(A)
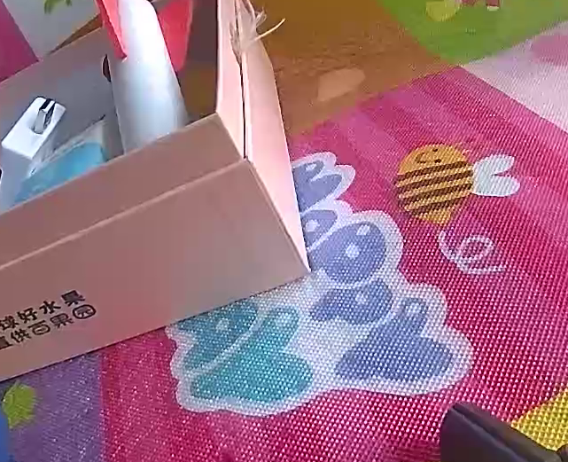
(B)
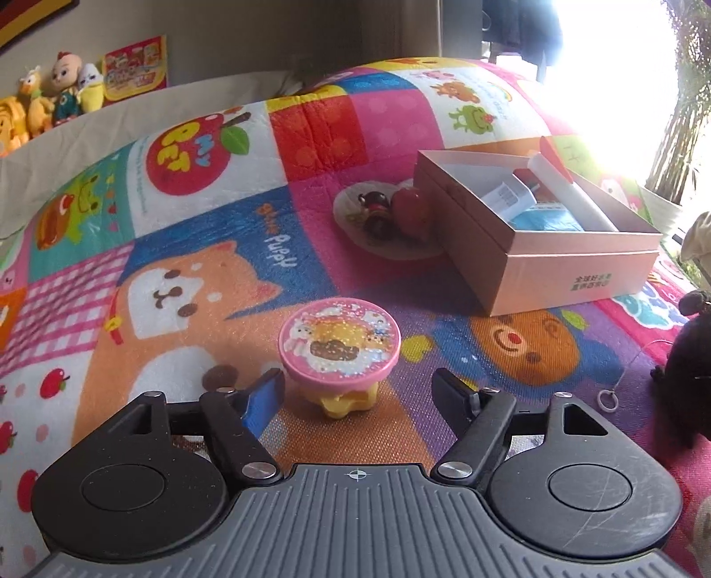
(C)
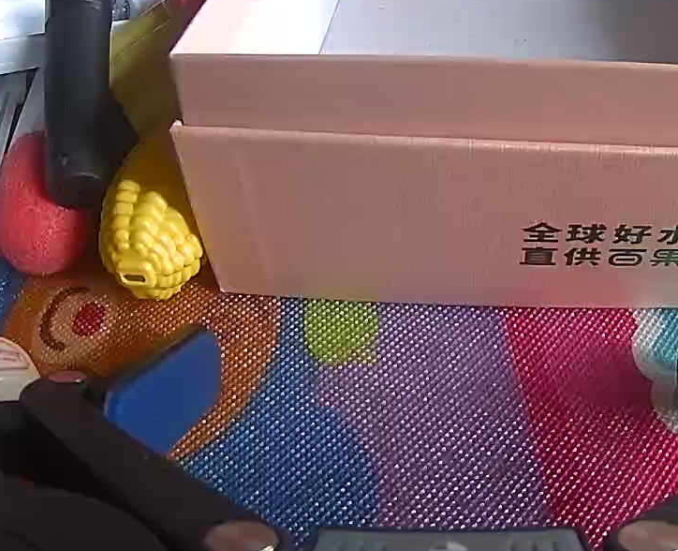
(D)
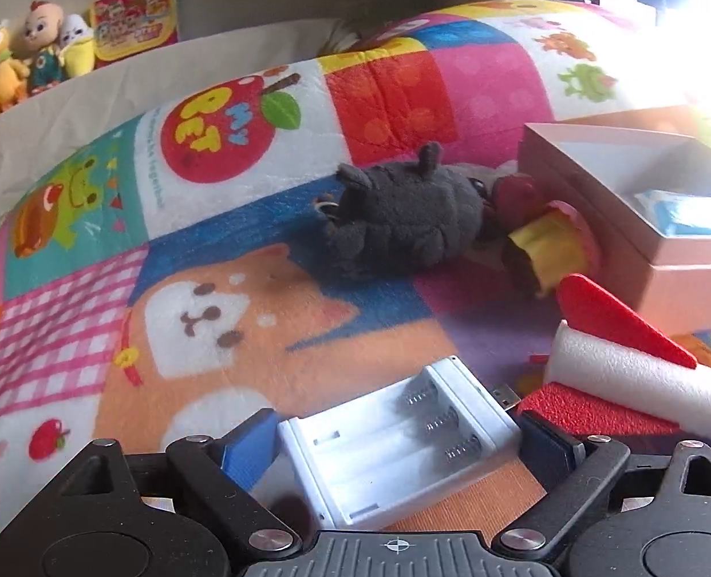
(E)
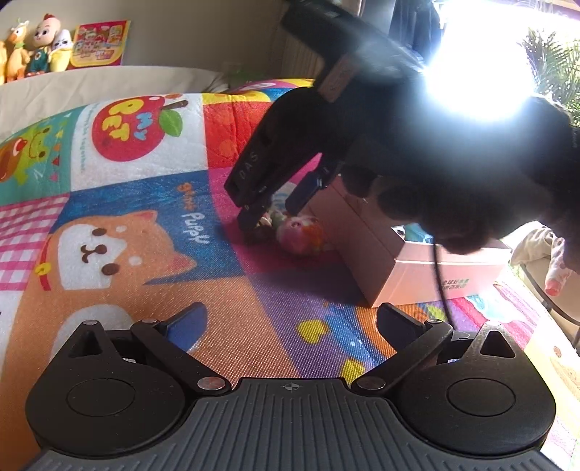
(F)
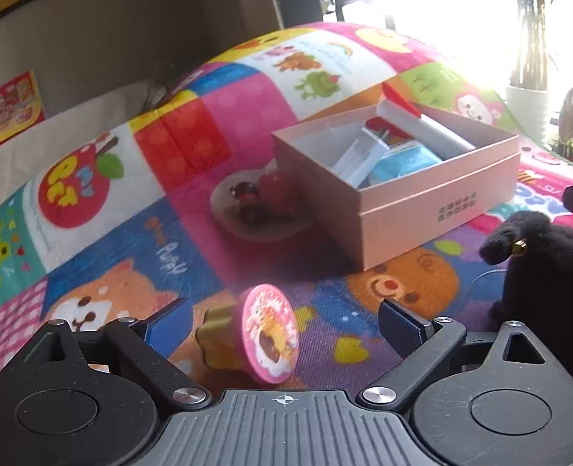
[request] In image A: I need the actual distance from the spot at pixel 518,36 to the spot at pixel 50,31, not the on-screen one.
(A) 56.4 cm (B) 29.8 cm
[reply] (B) 29.8 cm
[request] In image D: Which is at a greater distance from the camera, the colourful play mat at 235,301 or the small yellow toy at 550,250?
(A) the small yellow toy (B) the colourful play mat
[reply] (B) the colourful play mat
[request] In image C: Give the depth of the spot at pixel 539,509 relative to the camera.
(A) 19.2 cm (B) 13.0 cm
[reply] (B) 13.0 cm
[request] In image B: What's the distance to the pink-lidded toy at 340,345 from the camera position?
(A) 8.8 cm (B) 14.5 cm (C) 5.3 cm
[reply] (B) 14.5 cm
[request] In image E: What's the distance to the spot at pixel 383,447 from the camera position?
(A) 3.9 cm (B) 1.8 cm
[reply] (A) 3.9 cm
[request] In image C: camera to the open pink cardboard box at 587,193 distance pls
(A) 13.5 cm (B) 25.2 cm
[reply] (A) 13.5 cm
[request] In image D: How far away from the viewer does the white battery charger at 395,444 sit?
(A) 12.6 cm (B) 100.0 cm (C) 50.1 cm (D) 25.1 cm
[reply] (A) 12.6 cm
